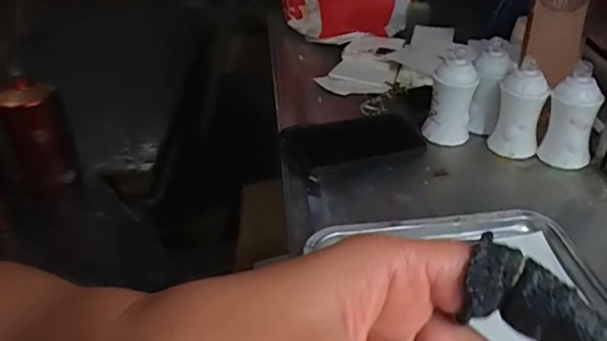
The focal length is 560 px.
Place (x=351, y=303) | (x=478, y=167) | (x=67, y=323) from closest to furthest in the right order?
(x=351, y=303), (x=67, y=323), (x=478, y=167)

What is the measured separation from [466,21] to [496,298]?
91.5 centimetres

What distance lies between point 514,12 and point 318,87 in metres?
0.41

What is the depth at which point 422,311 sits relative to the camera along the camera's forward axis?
0.17 metres

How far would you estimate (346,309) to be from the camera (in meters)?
0.16

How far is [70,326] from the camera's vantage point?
21.6cm

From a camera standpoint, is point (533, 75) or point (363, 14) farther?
point (363, 14)

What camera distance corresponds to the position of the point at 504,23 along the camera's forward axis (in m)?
1.01

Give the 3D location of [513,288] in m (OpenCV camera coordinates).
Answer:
(0.065, 0.037, 0.170)

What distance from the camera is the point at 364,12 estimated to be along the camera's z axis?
1150mm

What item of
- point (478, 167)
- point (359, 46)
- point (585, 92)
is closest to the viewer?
point (585, 92)

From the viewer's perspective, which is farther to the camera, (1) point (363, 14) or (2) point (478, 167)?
(1) point (363, 14)

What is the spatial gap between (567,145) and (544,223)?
6.10 inches

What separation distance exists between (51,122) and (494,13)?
747 millimetres

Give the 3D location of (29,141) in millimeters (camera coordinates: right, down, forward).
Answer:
(-387, -41, 814)

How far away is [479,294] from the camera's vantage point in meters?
0.17

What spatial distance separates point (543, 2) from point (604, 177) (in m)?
0.23

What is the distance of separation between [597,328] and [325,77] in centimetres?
72.5

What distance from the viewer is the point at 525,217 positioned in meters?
0.54

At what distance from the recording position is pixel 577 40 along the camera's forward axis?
2.235 feet

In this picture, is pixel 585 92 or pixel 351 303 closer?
pixel 351 303

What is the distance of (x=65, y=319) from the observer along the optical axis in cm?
22.0

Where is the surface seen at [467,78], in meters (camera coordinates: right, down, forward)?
(0.198, -0.111, 0.670)
